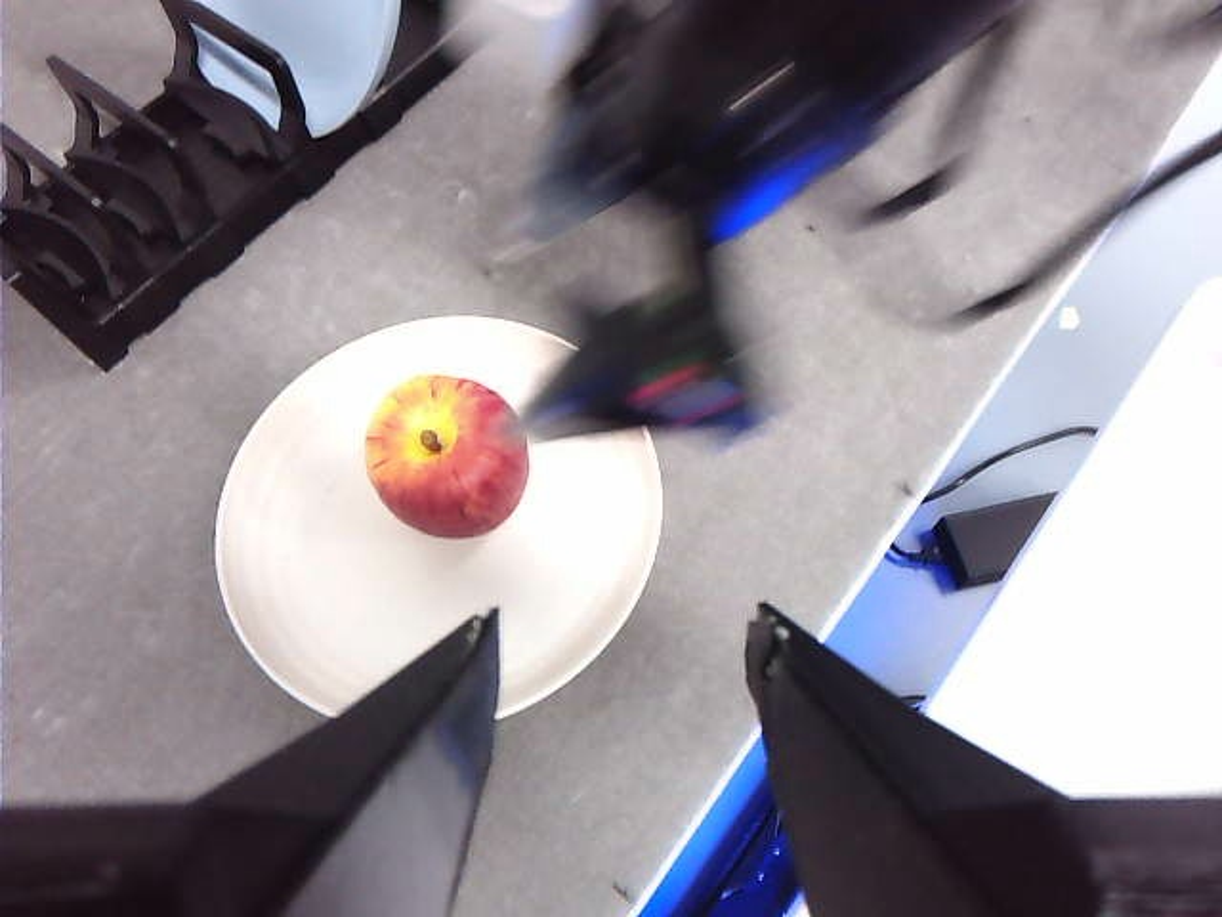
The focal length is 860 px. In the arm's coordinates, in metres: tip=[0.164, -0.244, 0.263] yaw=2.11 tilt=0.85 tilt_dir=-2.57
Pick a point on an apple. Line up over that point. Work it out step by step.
Apple: pixel (447, 467)
Where the gripper would land: (651, 820)
Gap right in the picture ≈ -0.078 m
Gap up in the picture ≈ 0.123 m
Picture right, in the arm's axes = (cos(yaw), sin(yaw)) = (cos(2.11), sin(2.11)) = (-0.513, 0.858)
Picture up, in the arm's axes = (-sin(yaw), cos(yaw)) = (-0.858, -0.513)
Move = gap right × picture right + gap up × picture up = -0.078 × (-0.513, 0.858) + 0.123 × (-0.858, -0.513) = (-0.066, -0.130) m
New position = tip + move = (0.164, -0.244) + (-0.066, -0.130) = (0.098, -0.374) m
Length of the move = √((-0.066)² + (-0.130)²) = 0.146 m
Lined up before the move (within 0.02 m)? 0.146 ≥ 0.02, so no
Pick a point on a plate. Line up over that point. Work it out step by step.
Plate: pixel (337, 593)
Where the gripper would land: (651, 820)
Gap right in the picture ≈ -0.141 m
Gap up in the picture ≈ 0.096 m
Picture right, in the arm's axes = (cos(yaw), sin(yaw)) = (cos(2.11), sin(2.11)) = (-0.513, 0.858)
Picture up, in the arm's axes = (-sin(yaw), cos(yaw)) = (-0.858, -0.513)
Move = gap right × picture right + gap up × picture up = -0.141 × (-0.513, 0.858) + 0.096 × (-0.858, -0.513) = (-0.010, -0.170) m
New position = tip + move = (0.164, -0.244) + (-0.010, -0.170) = (0.154, -0.414) m
Length of the move = √((-0.010)² + (-0.170)²) = 0.170 m
Lined up before the move (within 0.02 m)? 0.170 ≥ 0.02, so no
